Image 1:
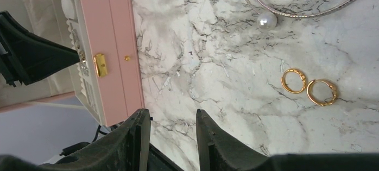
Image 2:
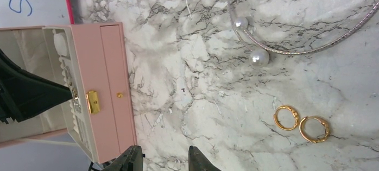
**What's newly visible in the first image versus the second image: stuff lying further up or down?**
down

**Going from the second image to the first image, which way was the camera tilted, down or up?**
down

